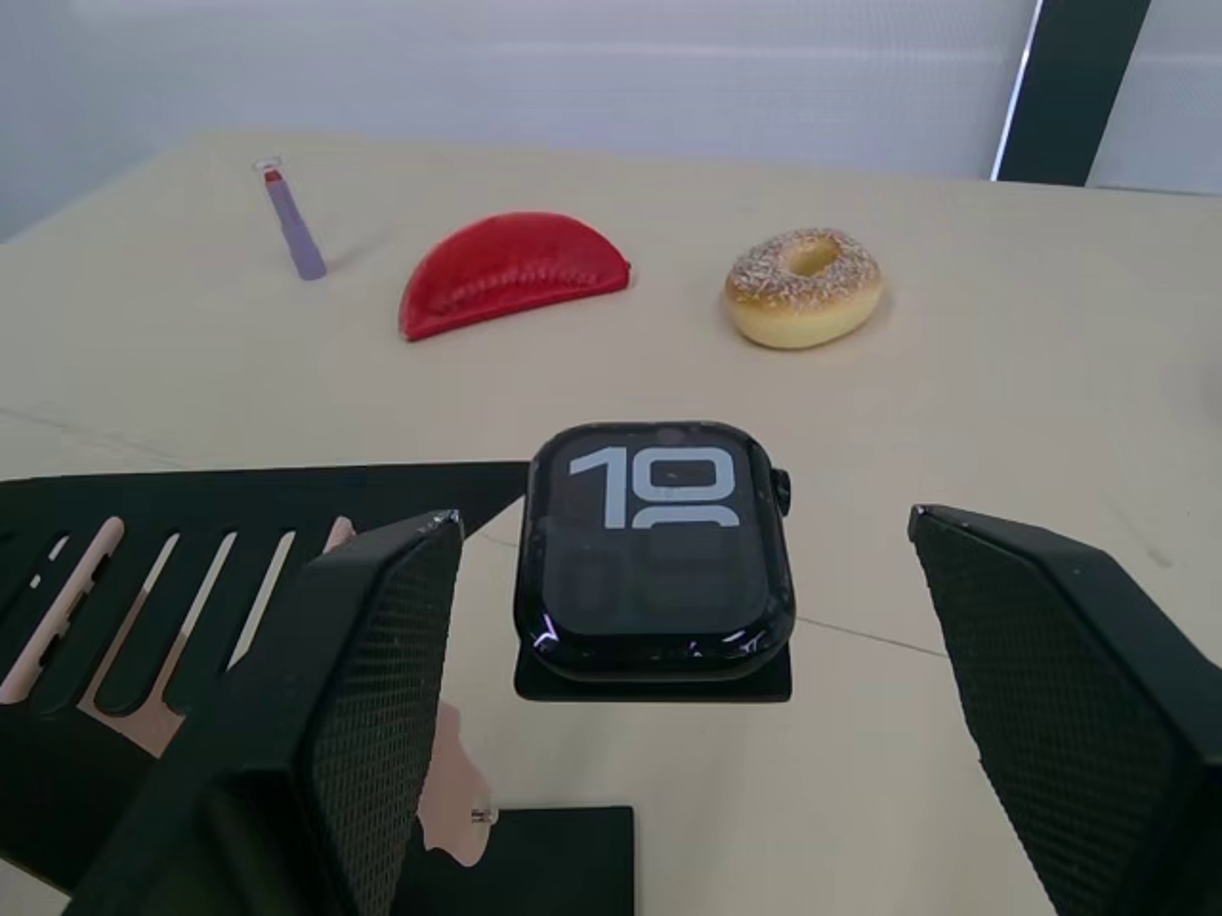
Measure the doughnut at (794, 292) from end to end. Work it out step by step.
Physical size ≈ 8.4 cm
Endpoints: (734, 323), (869, 256)
Size in the image = √((869 - 734)² + (323 - 256)²) = 151 px
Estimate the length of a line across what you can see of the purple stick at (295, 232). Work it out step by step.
Physical size ≈ 8.2 cm
Endpoints: (262, 160), (317, 279)
Size in the image = √((317 - 262)² + (279 - 160)²) = 131 px
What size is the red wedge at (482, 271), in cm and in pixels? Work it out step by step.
Physical size ≈ 12.9 cm
Endpoints: (404, 291), (608, 240)
Size in the image = √((608 - 404)² + (291 - 240)²) = 210 px
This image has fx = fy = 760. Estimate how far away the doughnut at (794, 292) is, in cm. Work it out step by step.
Distance = focal length × physical size / size in the image = 760 × 8.4 / 151 = 42.3 cm
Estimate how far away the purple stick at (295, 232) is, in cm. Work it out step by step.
Distance = focal length × physical size / size in the image = 760 × 8.2 / 131 = 47.6 cm
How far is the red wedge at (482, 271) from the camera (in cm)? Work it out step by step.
Distance = focal length × physical size / size in the image = 760 × 12.9 / 210 = 46.7 cm
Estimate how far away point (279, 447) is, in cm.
40.1
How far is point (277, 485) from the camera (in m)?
0.117
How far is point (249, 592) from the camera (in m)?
0.107
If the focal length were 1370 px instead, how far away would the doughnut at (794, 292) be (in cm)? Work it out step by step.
Distance = focal length × physical size / size in the image = 1370 × 8.4 / 151 = 76.2 cm
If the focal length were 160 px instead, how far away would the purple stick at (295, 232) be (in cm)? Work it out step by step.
Distance = focal length × physical size / size in the image = 160 × 8.2 / 131 = 10.0 cm
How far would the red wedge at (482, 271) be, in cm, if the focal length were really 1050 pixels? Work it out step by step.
Distance = focal length × physical size / size in the image = 1050 × 12.9 / 210 = 64.5 cm
